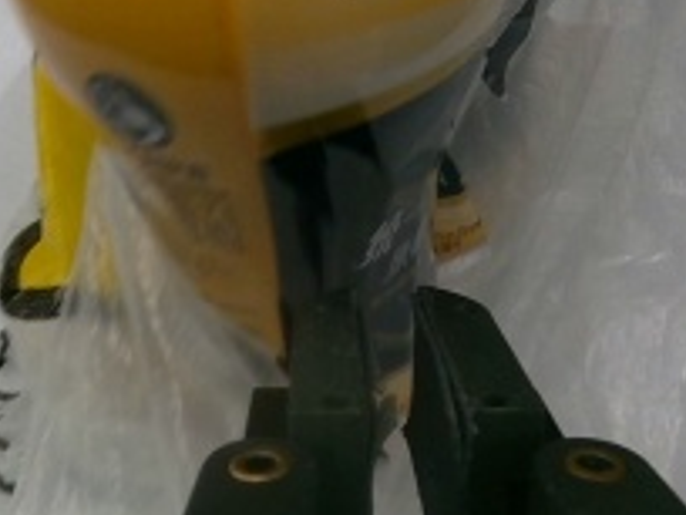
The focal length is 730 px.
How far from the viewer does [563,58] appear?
0.240m

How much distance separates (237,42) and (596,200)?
15.9 cm

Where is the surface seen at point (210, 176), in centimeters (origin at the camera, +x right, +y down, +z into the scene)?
(-1.3, -0.8, 6.9)

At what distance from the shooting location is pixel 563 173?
0.694 ft

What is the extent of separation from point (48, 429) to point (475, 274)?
4.50 inches

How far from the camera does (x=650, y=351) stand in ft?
0.596

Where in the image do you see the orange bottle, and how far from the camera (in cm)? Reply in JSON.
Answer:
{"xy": [243, 35], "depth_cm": 6.9}

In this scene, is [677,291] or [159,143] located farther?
[677,291]

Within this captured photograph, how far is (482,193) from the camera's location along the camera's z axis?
20.6 centimetres

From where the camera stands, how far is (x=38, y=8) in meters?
0.072

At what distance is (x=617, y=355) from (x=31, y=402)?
0.479ft

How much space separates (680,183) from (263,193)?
175 millimetres

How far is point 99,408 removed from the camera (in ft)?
0.572

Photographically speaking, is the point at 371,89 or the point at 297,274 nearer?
the point at 371,89

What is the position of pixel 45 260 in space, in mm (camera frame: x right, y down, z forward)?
(-75, 1, 180)

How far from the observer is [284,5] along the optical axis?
66 millimetres

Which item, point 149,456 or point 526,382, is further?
point 149,456

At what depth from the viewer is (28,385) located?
18.1cm
